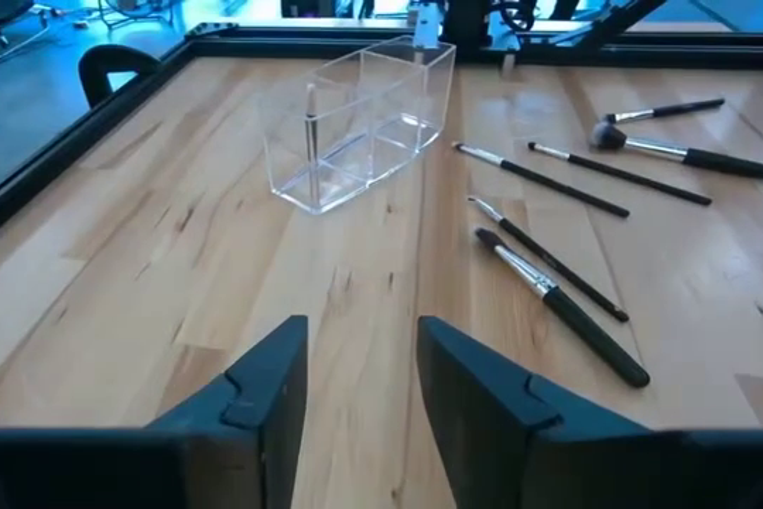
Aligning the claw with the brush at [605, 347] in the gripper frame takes 14 cm right and 7 cm down.
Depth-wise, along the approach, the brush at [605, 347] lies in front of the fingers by 12 cm.
